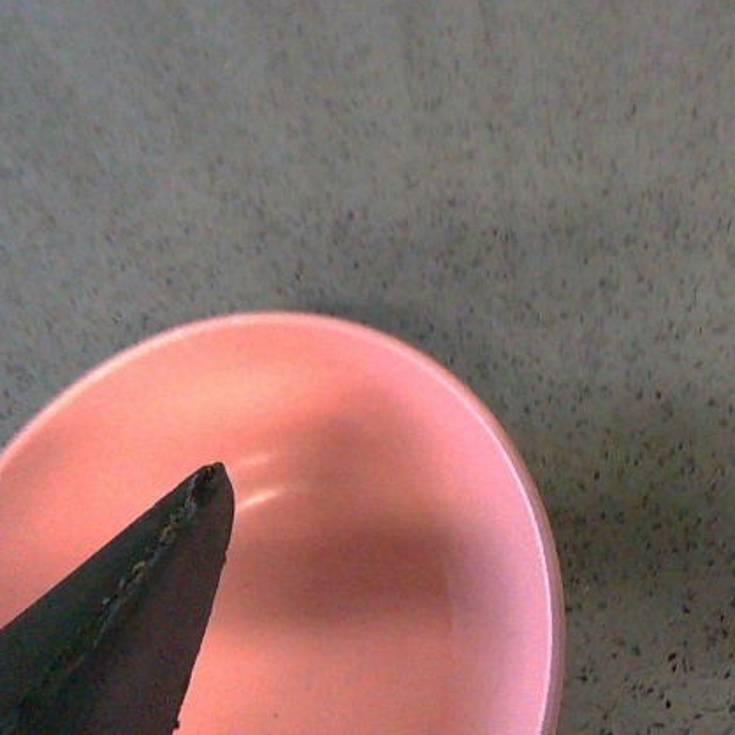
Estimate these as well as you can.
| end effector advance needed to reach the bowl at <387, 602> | 4.5 centimeters |
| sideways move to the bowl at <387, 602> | left: 2.1 centimeters |
